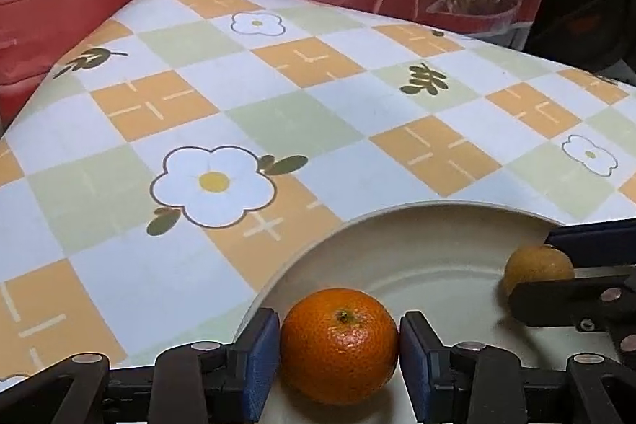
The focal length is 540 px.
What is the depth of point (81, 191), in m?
0.225
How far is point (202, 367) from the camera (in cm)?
10.5
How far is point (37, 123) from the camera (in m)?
0.254
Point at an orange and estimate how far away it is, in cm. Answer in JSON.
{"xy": [340, 340], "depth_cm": 14.7}
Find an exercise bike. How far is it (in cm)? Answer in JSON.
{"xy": [597, 19], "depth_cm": 125.3}
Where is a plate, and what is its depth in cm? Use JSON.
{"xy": [437, 259], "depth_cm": 21.4}
